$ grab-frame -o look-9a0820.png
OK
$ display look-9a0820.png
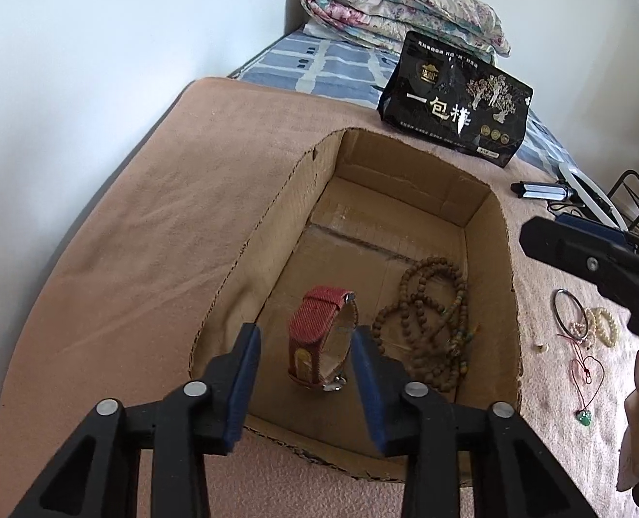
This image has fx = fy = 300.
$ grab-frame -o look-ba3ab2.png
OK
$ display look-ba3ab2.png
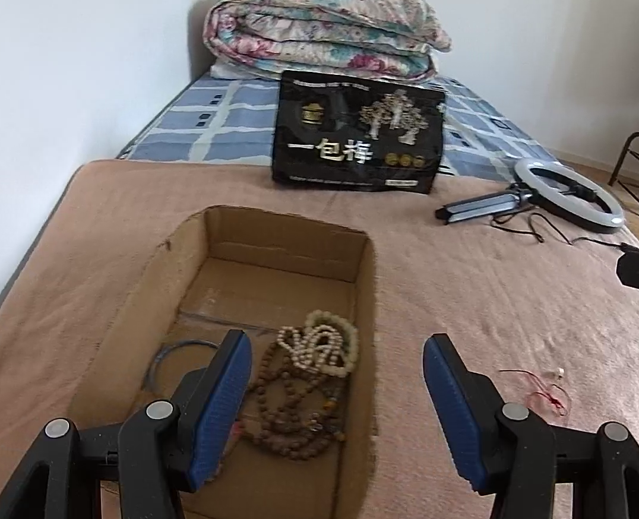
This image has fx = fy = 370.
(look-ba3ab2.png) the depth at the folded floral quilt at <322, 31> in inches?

Depth: 36.0 in.

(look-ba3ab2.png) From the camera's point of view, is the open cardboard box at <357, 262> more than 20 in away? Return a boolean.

False

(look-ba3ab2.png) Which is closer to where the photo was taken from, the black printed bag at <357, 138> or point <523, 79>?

The black printed bag at <357, 138>, by the look of it.

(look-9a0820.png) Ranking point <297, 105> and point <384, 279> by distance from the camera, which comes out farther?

It's point <297, 105>.

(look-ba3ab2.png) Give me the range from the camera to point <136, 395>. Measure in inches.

Roughly 9.4 in from the viewpoint.

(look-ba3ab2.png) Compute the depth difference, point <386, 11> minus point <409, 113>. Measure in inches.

Around 15.5 in deeper.

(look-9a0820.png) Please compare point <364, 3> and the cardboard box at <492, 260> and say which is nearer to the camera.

The cardboard box at <492, 260> is nearer.

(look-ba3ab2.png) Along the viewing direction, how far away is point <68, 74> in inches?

14.7 in, roughly.

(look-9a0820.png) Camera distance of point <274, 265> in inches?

8.2 in from the camera.

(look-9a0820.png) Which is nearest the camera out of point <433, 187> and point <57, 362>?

Point <57, 362>, I think.

